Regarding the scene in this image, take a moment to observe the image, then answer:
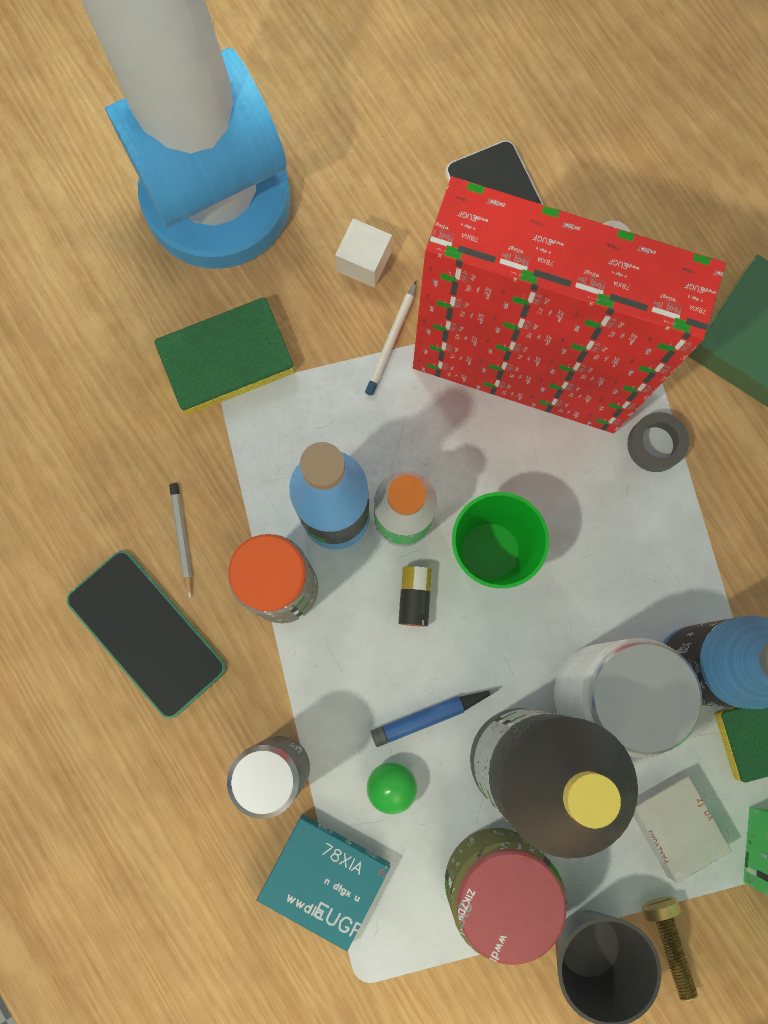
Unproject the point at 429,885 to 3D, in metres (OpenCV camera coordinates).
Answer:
(0.038, 0.315, 0.888)

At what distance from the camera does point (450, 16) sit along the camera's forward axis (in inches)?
39.96

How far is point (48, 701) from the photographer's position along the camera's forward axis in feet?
2.988

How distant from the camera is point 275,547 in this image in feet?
2.589

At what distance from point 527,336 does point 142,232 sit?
1.329 feet

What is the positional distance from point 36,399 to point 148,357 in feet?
0.353

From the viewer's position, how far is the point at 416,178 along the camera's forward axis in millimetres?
988

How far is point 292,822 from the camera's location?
0.896 metres

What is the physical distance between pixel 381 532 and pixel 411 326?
7.84 inches

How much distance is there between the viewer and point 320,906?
86.0 cm

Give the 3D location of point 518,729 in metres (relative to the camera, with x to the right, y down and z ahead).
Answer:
(0.092, 0.148, 0.718)

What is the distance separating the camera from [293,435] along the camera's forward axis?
949 mm

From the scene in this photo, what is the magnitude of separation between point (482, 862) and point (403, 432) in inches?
14.78

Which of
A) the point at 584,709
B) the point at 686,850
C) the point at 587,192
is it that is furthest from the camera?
the point at 587,192

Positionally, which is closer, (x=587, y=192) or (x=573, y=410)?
(x=573, y=410)

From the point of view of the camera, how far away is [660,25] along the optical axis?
1015mm

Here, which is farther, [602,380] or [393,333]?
[393,333]

